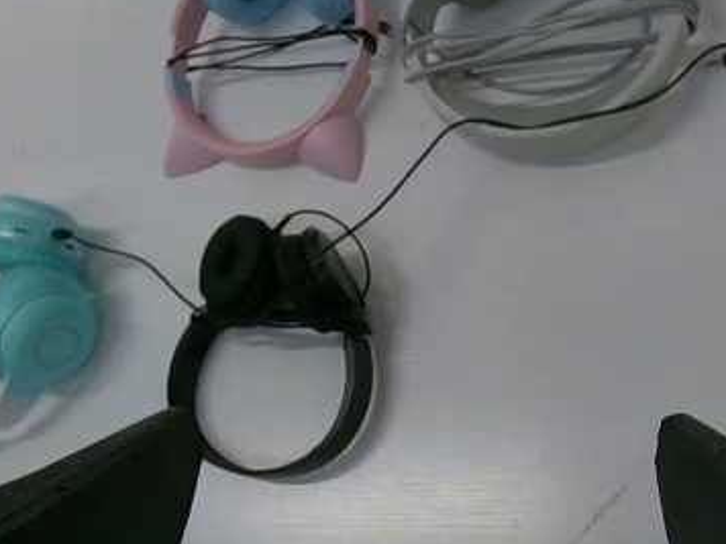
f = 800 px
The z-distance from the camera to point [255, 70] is 66.6 centimetres.
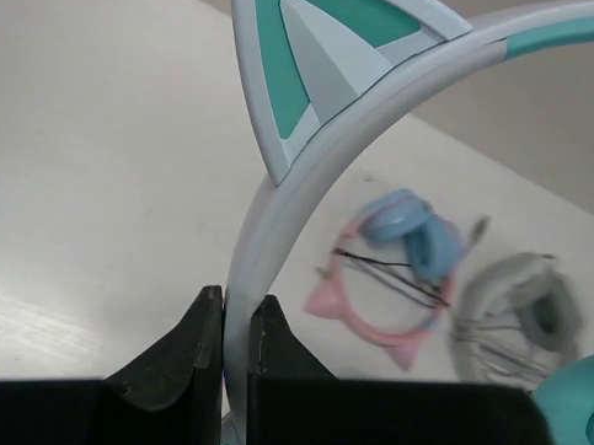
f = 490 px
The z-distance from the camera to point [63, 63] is 56.9 centimetres.
